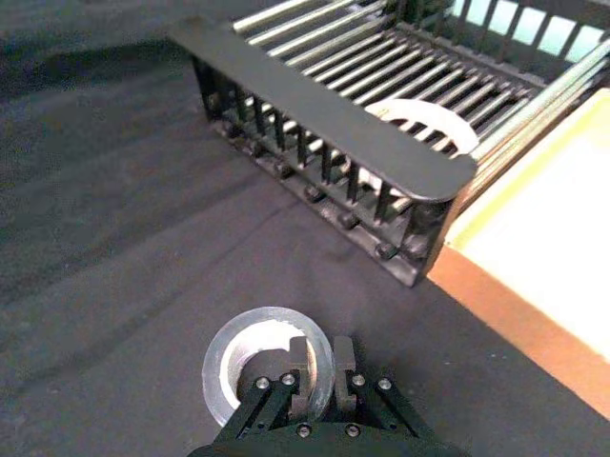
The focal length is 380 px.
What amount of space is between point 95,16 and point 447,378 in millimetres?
555

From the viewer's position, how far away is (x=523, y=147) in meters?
0.227

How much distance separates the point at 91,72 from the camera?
0.382 meters

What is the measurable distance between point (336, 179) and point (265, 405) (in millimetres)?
155

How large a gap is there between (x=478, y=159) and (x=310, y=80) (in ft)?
0.317

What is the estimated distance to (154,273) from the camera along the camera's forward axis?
233 millimetres

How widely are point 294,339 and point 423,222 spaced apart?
82 millimetres

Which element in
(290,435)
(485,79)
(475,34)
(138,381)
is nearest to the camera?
(290,435)

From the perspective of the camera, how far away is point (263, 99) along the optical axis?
0.197m

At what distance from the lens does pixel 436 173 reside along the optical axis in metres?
0.156

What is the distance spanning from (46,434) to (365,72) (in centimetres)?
35.1

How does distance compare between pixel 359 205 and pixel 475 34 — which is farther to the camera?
pixel 475 34

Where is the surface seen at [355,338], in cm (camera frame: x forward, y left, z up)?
(20.4, -2.6, -5.7)

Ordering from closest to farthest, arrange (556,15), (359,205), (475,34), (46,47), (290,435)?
1. (290,435)
2. (359,205)
3. (556,15)
4. (475,34)
5. (46,47)

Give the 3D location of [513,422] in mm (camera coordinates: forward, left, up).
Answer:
(177, -98, -90)

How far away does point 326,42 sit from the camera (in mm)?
347

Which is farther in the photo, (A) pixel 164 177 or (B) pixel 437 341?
(A) pixel 164 177

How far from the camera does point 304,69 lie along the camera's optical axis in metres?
0.348

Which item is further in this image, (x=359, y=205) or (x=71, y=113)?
(x=71, y=113)

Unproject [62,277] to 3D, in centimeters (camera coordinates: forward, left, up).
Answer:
(23.3, 15.4, -2.7)

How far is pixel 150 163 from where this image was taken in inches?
11.65

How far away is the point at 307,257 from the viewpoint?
0.778 feet

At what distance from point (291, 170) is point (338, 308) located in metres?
0.112
